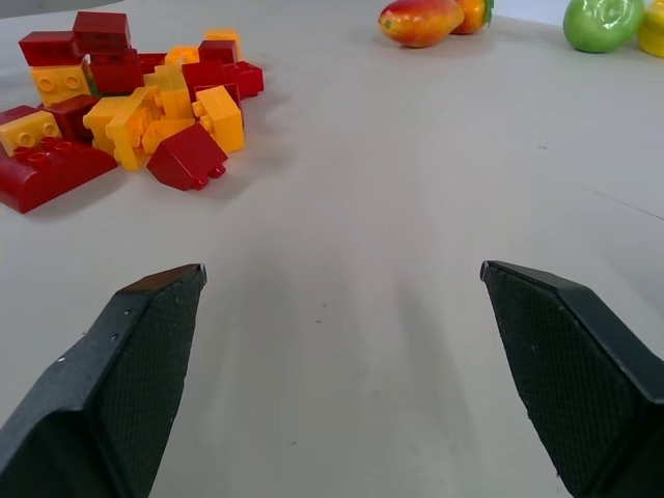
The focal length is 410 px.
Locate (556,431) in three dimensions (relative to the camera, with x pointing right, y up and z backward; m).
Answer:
(0.041, -0.033, -0.072)

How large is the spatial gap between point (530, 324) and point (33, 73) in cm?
34.2

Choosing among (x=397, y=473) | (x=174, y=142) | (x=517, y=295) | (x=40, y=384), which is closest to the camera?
(x=40, y=384)

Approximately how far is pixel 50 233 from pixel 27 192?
0.03m

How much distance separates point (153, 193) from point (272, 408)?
156 mm

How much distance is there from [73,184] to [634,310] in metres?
0.29

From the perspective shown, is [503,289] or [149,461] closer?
[149,461]

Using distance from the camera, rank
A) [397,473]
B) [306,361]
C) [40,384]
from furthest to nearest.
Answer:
[306,361] → [397,473] → [40,384]

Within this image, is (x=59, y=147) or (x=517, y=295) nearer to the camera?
(x=517, y=295)

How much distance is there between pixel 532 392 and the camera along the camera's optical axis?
0.08 meters

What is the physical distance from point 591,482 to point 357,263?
0.437 ft

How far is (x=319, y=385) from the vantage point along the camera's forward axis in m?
0.14

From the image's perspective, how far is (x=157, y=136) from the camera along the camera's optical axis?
0.26 meters

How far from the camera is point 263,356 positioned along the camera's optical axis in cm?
15.2

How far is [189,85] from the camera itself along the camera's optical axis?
0.953 feet

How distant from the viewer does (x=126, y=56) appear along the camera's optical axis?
293mm

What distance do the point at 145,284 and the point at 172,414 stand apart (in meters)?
0.03

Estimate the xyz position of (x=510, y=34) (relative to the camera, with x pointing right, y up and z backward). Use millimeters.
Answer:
(232, 267, -505)

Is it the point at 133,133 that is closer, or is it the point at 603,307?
the point at 603,307

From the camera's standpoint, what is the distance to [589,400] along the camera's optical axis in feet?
0.21

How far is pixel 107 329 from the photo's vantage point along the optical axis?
0.07m

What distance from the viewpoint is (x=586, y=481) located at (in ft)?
0.21

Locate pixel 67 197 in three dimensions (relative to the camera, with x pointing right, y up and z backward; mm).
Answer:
(-148, 29, -233)
